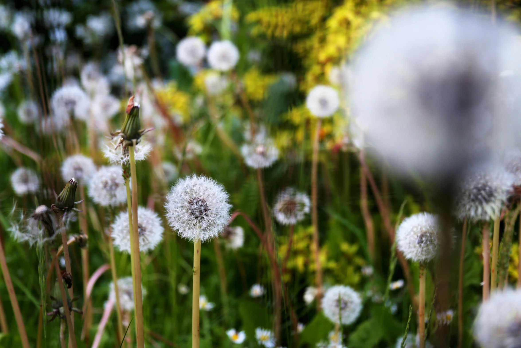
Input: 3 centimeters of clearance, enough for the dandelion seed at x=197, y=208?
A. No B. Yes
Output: A
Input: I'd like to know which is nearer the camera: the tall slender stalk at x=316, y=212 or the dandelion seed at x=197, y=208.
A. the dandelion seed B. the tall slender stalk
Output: A
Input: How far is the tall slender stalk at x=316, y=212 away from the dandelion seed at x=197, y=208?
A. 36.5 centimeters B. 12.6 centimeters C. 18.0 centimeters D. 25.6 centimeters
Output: D
